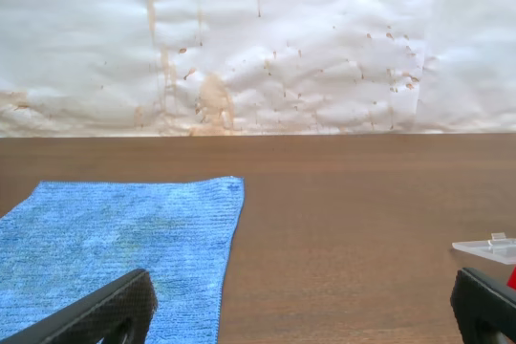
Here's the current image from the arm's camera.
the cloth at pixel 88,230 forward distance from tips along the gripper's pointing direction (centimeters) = 20.7
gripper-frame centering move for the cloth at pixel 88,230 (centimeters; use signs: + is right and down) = [-25.7, 14.8]
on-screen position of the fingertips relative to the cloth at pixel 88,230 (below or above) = below
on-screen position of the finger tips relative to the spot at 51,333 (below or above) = above
